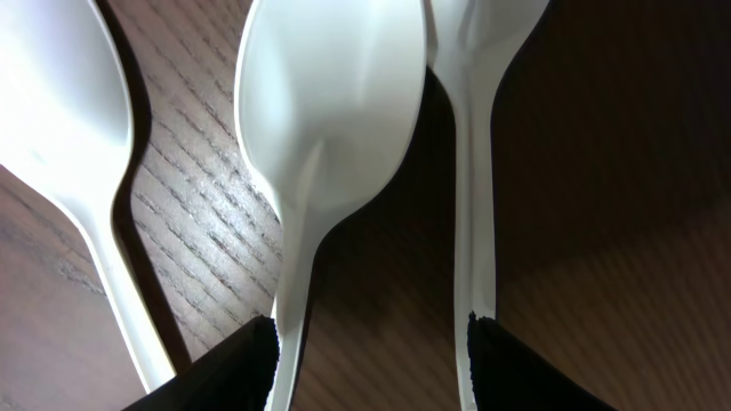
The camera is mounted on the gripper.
<question>If this image were displayed mirrored, would the white handle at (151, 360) show up on the right or left half?</question>
<answer>right</answer>
<question>To spot the white handle near the end of an edge-to-edge sweep of the photo, should the sweep begin at the right or left edge?</question>
<answer>right</answer>
